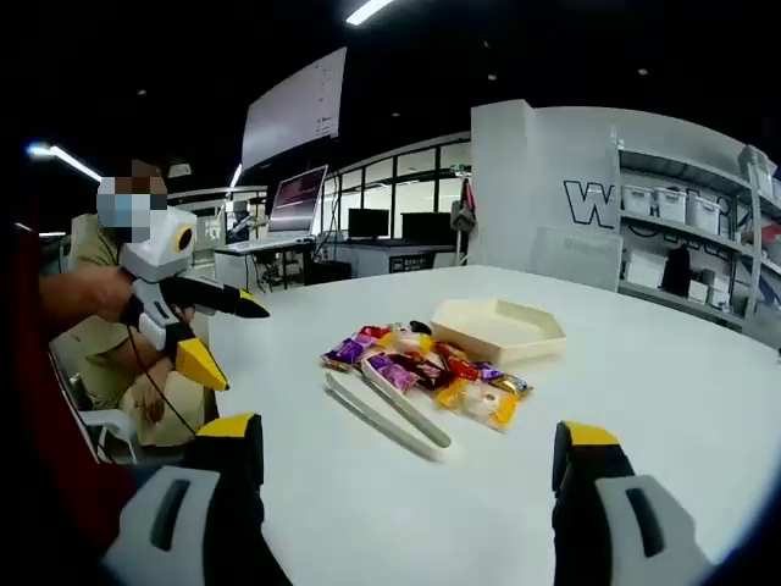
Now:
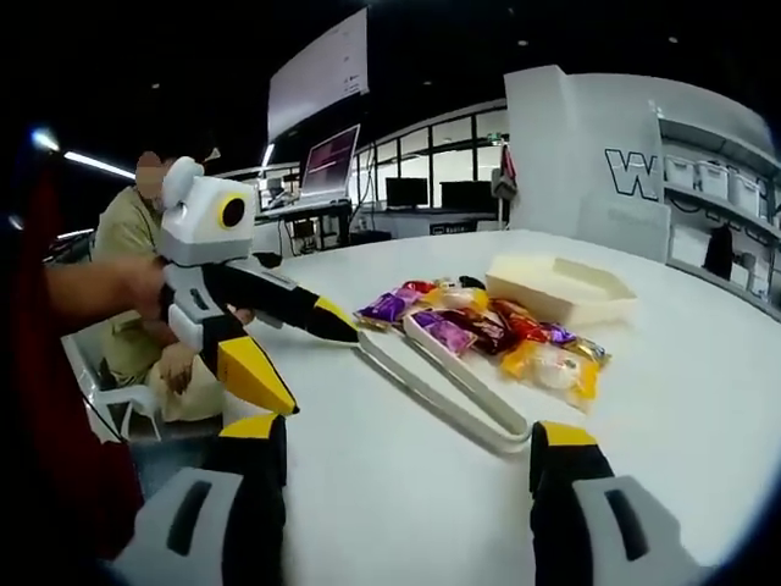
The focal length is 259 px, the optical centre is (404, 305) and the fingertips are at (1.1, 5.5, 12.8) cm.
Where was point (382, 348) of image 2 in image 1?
[344, 385]
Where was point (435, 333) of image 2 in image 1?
[385, 374]
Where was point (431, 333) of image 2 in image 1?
[382, 374]
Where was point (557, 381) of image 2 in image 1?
[480, 410]
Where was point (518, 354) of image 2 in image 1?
[450, 390]
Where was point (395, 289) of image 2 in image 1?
[355, 335]
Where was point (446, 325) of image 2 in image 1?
[394, 367]
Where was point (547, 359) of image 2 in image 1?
[471, 394]
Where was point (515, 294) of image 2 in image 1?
[454, 339]
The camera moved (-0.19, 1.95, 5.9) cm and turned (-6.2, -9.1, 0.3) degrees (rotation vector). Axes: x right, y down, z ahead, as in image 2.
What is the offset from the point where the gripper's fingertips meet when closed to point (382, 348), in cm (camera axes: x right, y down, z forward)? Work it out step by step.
Same point in image 1: (344, 385)
Lens distortion: small
Corrected for the turn = (344, 385) rotated by (6.2, 9.1, -0.3) degrees = (388, 354)
Parallax in x = 388 - 382 = 6 px, too small to triangulate
Depth by eye ~ 19.6 cm
Right of the camera = (x - centre x) * depth / focal length = (382 - 404) * 19.6 / 259 = -1.7 cm
Down from the camera = (y - centre y) * depth / focal length = (348 - 305) * 19.6 / 259 = 3.3 cm
Offset = (right, down, depth) - fingertips = (-1.7, 3.3, 19.6) - (1.1, 5.5, 12.8) = (-2.8, -2.2, 6.8) cm
Between the fingers? no
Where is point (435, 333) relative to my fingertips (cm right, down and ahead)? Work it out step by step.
Same point in image 1: (385, 374)
Lens distortion: too large to triangulate
Depth by eye ~ 20.2 cm
Right of the camera = (x - centre x) * depth / focal length = (435 - 404) * 20.2 / 259 = 2.4 cm
Down from the camera = (y - centre y) * depth / focal length = (333 - 305) * 20.2 / 259 = 2.2 cm
Offset = (right, down, depth) - fingertips = (2.4, 2.2, 20.2) - (1.1, 5.5, 12.8) = (1.3, -3.3, 7.4) cm
Between the fingers? no
